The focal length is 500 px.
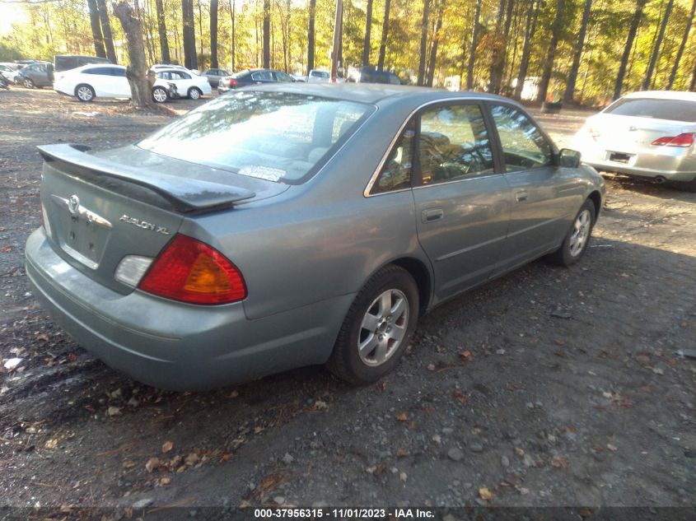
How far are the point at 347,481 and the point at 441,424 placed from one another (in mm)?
657

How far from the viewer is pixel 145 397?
107 inches

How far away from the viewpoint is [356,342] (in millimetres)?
2729

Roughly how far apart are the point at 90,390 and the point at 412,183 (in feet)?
6.99

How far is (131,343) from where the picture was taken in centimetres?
213

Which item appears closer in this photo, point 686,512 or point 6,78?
point 686,512

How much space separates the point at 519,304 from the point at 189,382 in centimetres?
293

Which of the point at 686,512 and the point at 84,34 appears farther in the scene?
the point at 84,34

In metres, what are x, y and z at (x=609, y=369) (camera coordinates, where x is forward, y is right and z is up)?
(3.30, 1.71, -0.71)

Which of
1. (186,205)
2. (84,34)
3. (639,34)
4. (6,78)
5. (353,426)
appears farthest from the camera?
(639,34)

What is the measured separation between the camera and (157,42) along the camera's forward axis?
47656mm

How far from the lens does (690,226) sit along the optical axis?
6711 mm

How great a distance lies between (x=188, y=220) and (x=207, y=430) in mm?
1122

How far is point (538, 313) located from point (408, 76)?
40311mm

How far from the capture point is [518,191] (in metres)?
3.78

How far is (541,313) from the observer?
13.3 feet

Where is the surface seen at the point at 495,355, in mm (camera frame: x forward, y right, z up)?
(3379, 991, -642)

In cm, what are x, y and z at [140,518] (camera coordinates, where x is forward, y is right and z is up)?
(202, -83, -104)

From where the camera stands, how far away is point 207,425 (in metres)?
2.55

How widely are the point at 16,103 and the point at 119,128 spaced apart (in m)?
8.03

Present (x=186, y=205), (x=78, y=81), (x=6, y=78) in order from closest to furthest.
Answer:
(x=186, y=205) → (x=78, y=81) → (x=6, y=78)

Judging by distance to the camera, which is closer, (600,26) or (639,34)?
(600,26)

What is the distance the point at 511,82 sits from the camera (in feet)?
135
